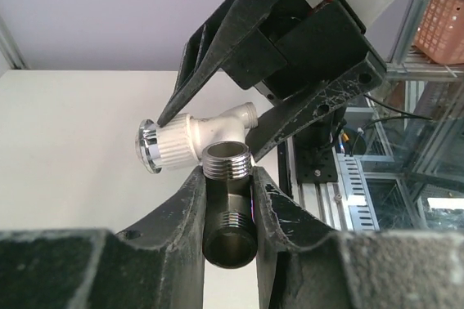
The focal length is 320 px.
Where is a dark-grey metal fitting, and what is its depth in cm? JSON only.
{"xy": [230, 233], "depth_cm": 11.4}
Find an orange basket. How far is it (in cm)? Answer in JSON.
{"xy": [456, 33], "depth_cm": 73.2}
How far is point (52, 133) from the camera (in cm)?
65.9
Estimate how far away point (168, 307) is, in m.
0.061
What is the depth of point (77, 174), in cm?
57.8
